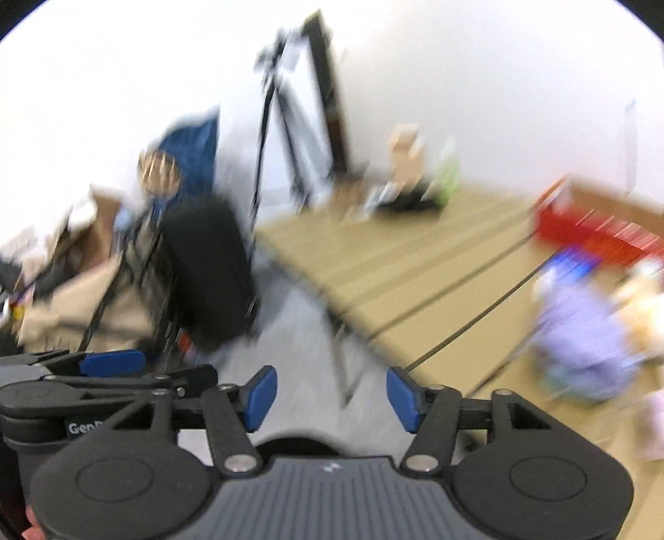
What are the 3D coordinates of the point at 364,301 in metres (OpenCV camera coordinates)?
(0.039, 0.002, 0.370)

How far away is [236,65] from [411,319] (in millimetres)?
1301

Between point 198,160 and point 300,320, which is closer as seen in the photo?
point 198,160

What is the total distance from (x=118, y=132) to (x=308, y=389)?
3.977ft

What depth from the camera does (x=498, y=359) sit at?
25.4cm

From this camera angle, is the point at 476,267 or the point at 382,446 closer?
the point at 476,267

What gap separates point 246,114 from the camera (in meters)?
1.113

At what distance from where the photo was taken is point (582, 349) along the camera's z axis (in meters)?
0.162

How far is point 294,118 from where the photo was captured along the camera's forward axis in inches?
40.00

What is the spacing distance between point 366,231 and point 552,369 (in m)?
0.404

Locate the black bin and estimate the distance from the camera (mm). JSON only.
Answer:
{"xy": [299, 447], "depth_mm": 483}

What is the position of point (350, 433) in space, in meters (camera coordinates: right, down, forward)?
(0.047, 0.351, 0.759)

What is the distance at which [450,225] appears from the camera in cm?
51.8

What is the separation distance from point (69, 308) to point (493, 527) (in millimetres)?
961

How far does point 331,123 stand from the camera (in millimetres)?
3378

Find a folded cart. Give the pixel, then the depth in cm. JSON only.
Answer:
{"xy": [83, 299], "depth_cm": 64.1}

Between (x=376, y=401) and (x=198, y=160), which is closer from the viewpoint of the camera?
(x=376, y=401)

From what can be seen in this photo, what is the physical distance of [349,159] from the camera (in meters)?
3.188

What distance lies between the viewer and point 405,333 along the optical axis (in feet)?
1.018
